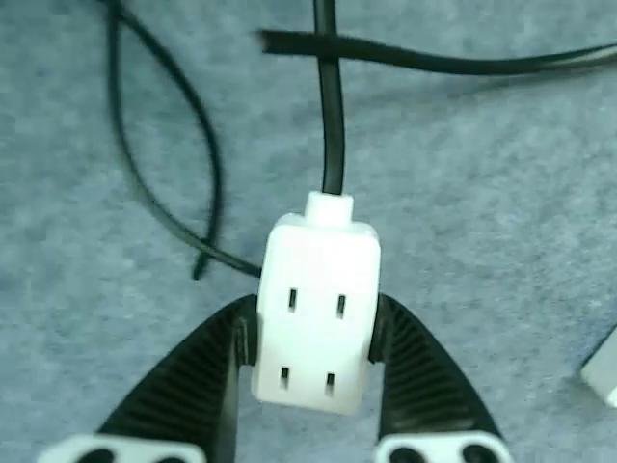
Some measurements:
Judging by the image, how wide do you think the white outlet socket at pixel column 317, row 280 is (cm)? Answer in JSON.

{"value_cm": 3.1}

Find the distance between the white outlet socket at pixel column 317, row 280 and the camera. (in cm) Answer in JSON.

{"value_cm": 11.0}

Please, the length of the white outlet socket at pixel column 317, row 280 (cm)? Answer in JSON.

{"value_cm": 5.6}

